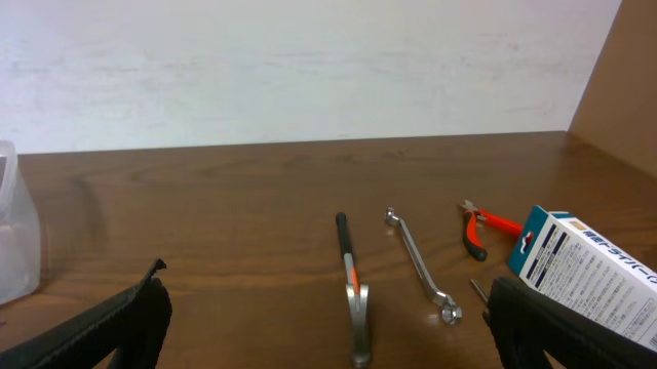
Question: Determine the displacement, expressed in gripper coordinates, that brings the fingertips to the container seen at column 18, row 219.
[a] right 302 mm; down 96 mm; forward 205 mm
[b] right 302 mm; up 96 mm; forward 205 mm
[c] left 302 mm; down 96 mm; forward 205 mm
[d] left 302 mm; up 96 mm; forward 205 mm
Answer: c

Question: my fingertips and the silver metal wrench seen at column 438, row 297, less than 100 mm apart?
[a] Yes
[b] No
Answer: b

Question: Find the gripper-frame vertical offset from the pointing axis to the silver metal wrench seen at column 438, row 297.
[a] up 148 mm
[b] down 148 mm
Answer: b

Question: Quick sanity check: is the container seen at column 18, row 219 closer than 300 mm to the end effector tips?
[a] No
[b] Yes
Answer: a

